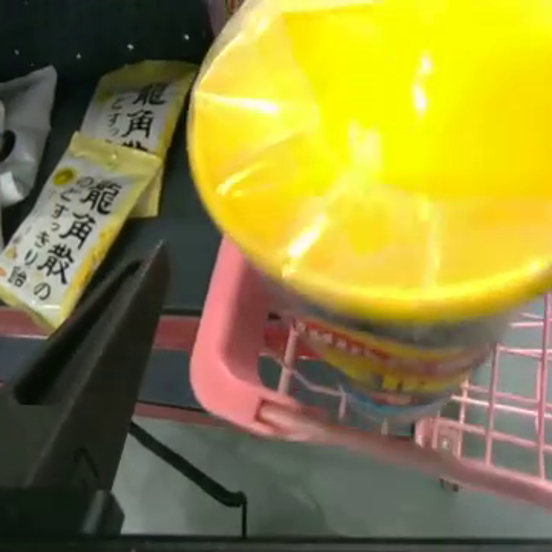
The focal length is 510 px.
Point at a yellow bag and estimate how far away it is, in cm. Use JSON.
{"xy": [49, 261], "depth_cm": 47.7}
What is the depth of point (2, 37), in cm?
56.4
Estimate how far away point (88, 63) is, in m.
0.582
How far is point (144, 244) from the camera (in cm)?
48.0
